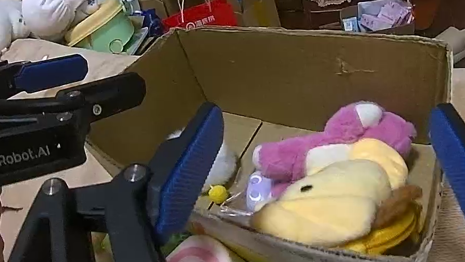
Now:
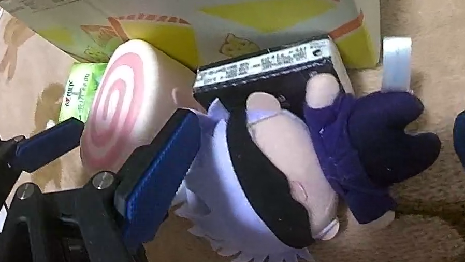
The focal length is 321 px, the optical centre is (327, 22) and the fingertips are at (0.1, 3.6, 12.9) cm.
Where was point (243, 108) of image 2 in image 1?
out of view
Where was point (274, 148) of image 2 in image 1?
out of view
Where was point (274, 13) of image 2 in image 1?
out of view
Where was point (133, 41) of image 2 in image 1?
[210, 239]
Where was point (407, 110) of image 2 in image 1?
out of view
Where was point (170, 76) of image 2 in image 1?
out of view
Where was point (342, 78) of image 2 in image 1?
out of view
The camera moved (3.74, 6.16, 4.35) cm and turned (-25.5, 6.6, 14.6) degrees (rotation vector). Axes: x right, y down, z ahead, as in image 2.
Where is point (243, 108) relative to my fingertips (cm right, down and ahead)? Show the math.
Match in image 1: out of view, so can't triangulate
Estimated depth ≈ 11.9 cm
Right of the camera ≈ -3.3 cm
Down from the camera ≈ 3.4 cm
From the fingertips = (right, down, depth) - fingertips = (-3.3, 3.4, 11.9) - (0.1, 3.6, 12.9) = (-3.4, -0.2, -1.0) cm
Would closing now pinch that exact spot? maybe
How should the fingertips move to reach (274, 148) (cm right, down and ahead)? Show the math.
Match in image 1: out of view, so can't triangulate
Estimated depth ≈ 11.0 cm
Right of the camera ≈ -1.9 cm
Down from the camera ≈ 4.6 cm
From the fingertips = (right, down, depth) - fingertips = (-1.9, 4.6, 11.0) - (0.1, 3.6, 12.9) = (-2.0, 1.0, -1.9) cm
Would closing now pinch that exact spot? maybe
